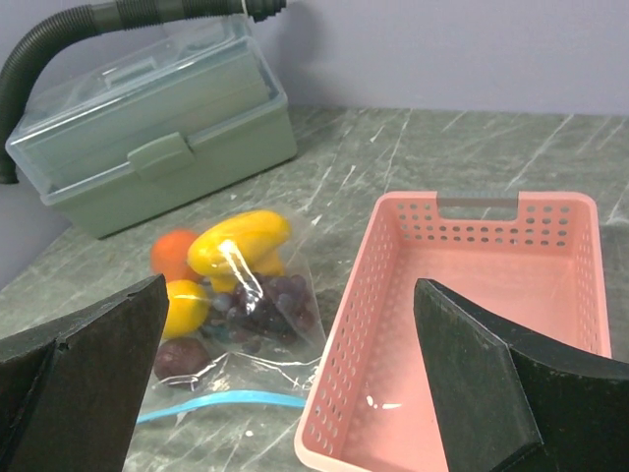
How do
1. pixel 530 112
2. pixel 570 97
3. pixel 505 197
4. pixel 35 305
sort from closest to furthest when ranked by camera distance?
pixel 505 197 < pixel 570 97 < pixel 530 112 < pixel 35 305

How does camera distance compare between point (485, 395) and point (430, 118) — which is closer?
point (485, 395)

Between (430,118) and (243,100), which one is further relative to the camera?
(430,118)

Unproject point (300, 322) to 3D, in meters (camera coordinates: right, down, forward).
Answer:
(-0.015, 0.092, 0.455)

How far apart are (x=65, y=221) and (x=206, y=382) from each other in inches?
20.85

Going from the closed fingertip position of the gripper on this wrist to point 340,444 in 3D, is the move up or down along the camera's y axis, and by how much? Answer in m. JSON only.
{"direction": "down", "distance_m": 0.170}

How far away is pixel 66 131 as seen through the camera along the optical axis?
0.617 meters

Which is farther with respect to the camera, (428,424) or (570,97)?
(570,97)

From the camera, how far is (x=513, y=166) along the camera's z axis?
22.59 inches

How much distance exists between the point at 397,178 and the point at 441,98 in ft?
0.595

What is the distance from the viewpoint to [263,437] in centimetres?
42.1

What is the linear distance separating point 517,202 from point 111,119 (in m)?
0.555

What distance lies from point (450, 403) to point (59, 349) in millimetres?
94

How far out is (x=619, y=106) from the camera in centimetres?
57.4

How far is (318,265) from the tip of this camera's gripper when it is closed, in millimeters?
408

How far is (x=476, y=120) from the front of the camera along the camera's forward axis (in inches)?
26.16

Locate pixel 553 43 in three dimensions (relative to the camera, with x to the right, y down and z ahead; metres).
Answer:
(0.314, -0.252, 0.559)

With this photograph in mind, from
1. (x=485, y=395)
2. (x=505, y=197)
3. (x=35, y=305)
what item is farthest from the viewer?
(x=35, y=305)

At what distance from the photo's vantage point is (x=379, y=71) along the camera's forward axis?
0.722 m

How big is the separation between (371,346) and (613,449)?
404 mm

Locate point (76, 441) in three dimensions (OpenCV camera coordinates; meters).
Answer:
(-0.052, 0.044, 0.091)

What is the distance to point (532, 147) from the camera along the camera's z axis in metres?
0.589

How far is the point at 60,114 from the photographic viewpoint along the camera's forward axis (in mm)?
613

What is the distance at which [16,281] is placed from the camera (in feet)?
2.439

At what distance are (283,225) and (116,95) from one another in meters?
0.334

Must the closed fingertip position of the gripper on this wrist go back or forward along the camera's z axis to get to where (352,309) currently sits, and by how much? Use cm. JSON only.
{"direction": "forward", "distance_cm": 26.5}

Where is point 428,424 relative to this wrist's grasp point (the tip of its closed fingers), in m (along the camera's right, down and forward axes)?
(0.110, 0.152, 0.236)
